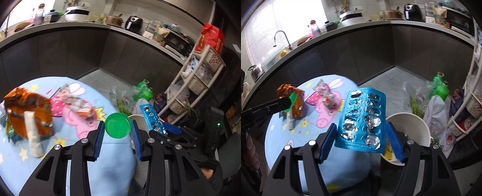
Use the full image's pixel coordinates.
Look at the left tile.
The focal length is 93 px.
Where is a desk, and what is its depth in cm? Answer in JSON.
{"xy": [110, 168], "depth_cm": 19.0}
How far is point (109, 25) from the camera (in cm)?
99.6
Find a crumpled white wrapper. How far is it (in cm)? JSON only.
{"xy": [78, 104], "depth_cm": 25.4}
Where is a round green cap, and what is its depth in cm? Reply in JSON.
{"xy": [117, 127], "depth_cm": 12.4}
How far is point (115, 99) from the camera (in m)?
1.050
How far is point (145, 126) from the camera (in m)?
0.497
